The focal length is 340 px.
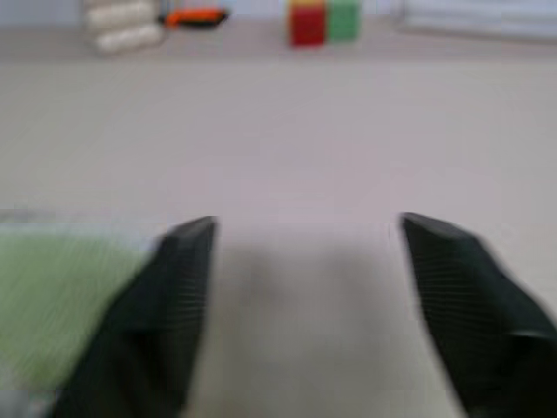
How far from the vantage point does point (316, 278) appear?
131mm

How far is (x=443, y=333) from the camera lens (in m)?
0.076

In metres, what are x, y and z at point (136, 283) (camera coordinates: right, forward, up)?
(-0.027, 0.066, -0.014)

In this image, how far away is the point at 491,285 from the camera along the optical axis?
0.065 m

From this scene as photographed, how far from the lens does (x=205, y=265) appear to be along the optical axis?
0.087 m

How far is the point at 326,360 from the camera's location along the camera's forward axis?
0.100 meters

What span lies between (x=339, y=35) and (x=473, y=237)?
39.7 cm

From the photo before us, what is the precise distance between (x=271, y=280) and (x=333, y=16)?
0.368 metres

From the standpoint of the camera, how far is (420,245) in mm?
89

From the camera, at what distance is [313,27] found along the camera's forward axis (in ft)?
1.291

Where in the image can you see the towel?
(62, 296)

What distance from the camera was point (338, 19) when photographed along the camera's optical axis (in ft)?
1.301

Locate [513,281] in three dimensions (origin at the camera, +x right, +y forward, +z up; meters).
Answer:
(0.046, 0.065, -0.014)
